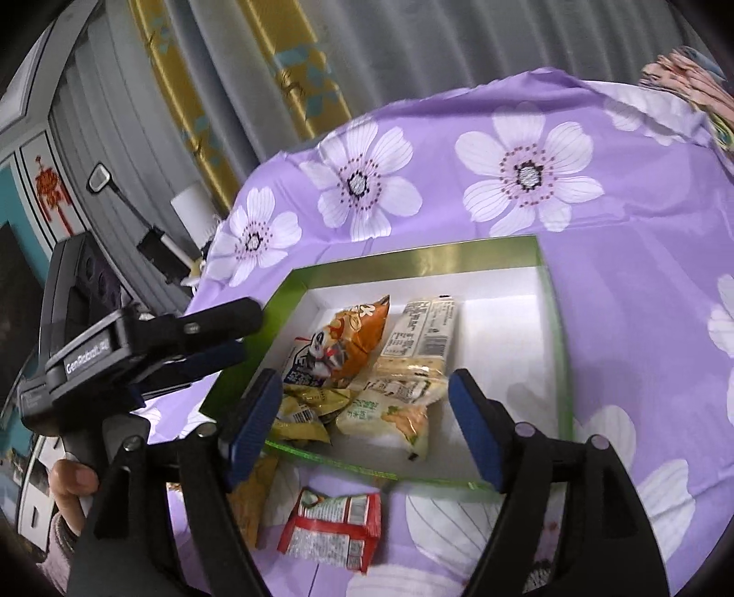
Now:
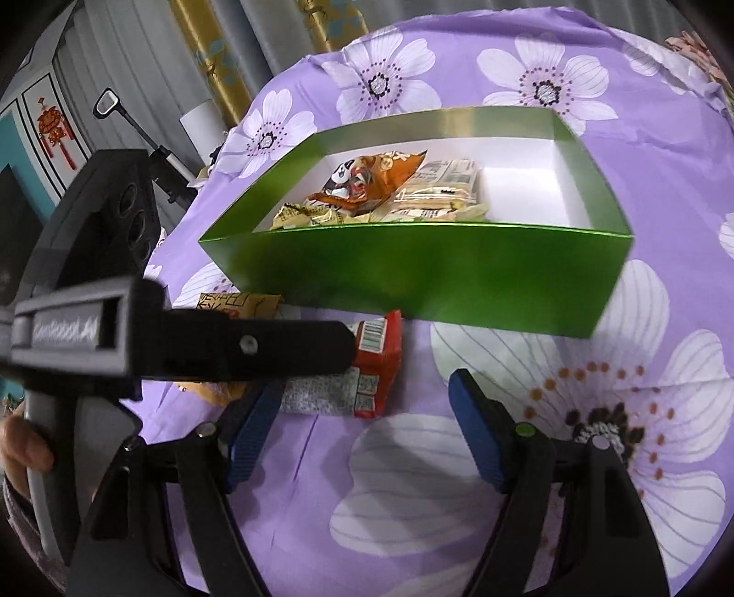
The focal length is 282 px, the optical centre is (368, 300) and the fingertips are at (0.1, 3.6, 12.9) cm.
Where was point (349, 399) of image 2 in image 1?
[342, 559]
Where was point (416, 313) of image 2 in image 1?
[392, 487]
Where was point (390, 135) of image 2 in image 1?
[369, 274]
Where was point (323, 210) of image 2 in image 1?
[307, 388]
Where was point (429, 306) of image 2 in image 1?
[403, 484]
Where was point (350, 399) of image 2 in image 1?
[343, 559]
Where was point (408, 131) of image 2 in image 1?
[386, 269]
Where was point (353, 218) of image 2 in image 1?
[335, 396]
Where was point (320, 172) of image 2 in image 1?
[306, 310]
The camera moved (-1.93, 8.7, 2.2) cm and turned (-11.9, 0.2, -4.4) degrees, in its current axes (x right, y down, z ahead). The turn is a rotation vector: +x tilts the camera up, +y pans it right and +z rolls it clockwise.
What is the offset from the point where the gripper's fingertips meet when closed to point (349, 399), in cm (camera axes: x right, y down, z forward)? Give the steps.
Same point in image 1: (342, 559)
Lens distortion: too large to triangulate
Depth by eye ≈ 13.1 cm
Right of the camera ≈ -1.0 cm
Down from the camera ≈ 4.8 cm
Offset = (right, down, depth) - fingertips = (-1.0, 4.8, 13.1) - (0.1, 3.6, 12.9) = (-1.1, 1.2, 0.2) cm
If I closed now, would that point be between the fingertips? maybe
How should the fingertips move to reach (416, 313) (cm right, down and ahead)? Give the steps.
Same point in image 1: (392, 487)
Lens distortion: too large to triangulate
Depth by eye ≈ 16.1 cm
Right of the camera = (x - centre x) · depth / focal length = (416 - 368) · 16.1 / 282 = 2.7 cm
Down from the camera = (y - centre y) · depth / focal length = (313 - 300) · 16.1 / 282 = 0.7 cm
Offset = (right, down, depth) - fingertips = (2.7, 0.7, 16.1) - (0.1, 3.6, 12.9) = (2.6, -2.9, 3.2) cm
If I closed now, would that point be between the fingertips? no
